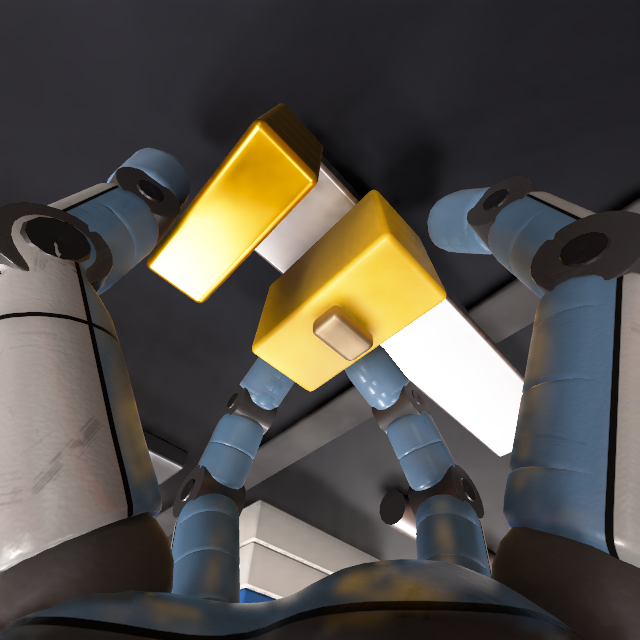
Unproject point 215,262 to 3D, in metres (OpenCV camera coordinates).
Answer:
(-0.026, -0.015, 0.091)

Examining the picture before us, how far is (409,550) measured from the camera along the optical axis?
30.0 centimetres

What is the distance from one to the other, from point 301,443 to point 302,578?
111 mm

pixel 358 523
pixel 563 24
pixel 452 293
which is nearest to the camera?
pixel 563 24

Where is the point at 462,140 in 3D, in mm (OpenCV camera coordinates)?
(48, -60, 120)

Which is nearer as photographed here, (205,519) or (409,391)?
(205,519)

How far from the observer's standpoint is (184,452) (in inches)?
8.89

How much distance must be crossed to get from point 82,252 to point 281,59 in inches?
3.47

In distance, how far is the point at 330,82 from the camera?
0.367ft

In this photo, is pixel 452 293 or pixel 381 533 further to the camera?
pixel 381 533

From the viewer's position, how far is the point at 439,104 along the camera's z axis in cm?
11.4

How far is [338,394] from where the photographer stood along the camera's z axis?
0.193m

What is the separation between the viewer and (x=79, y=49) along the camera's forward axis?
10.9 cm

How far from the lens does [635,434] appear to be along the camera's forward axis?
41mm

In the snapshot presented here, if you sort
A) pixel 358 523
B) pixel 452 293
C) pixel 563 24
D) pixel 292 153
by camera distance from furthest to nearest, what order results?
pixel 358 523, pixel 452 293, pixel 563 24, pixel 292 153

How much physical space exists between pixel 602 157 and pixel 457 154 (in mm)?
49

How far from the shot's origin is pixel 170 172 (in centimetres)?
9.8

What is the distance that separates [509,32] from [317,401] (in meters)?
0.168

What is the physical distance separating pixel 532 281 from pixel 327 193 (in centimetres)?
7.1

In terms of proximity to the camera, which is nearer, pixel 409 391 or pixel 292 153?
pixel 292 153

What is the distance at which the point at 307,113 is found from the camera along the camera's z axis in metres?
0.117

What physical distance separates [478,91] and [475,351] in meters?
0.098

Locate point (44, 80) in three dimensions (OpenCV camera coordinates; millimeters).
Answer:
(-88, -77, 114)
